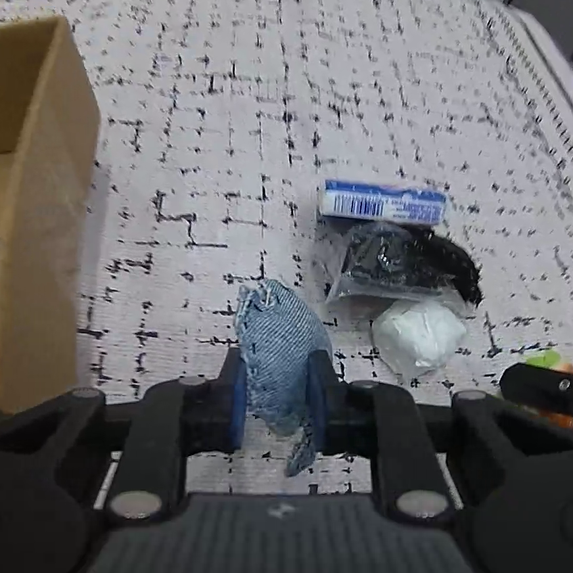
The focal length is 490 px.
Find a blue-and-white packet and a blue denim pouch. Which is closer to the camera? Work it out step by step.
Blue-and-white packet: at (382, 202), depth ≈ 27.2 cm
Blue denim pouch: at (280, 352), depth ≈ 14.4 cm
Compare the depths: 14.4 < 27.2
Answer: blue denim pouch
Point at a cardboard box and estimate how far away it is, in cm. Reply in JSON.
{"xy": [50, 175], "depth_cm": 18.3}
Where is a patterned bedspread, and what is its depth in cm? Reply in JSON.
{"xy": [287, 69], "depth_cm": 38.5}
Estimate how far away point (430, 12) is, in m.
0.491
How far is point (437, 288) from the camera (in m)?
0.251
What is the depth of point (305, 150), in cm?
34.3
